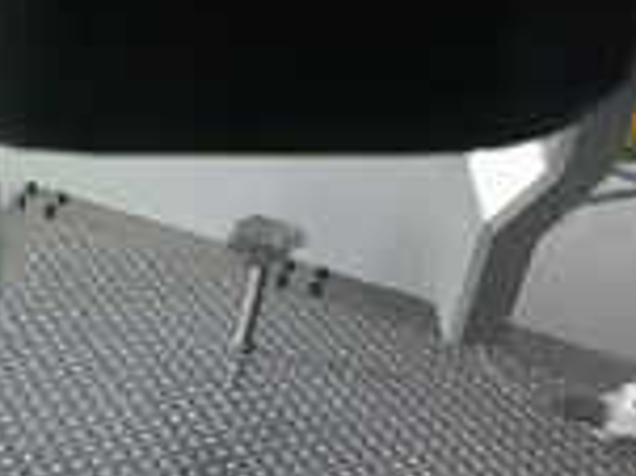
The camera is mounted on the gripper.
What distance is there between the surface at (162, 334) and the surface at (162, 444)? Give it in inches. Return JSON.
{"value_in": 5.3}

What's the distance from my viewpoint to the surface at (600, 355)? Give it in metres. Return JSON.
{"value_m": 1.073}

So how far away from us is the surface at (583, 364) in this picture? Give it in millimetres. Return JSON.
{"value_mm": 1058}

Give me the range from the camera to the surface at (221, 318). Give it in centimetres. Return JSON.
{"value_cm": 99.7}

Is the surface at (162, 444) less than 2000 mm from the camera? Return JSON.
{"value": true}

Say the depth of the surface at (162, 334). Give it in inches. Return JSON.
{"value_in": 37.6}

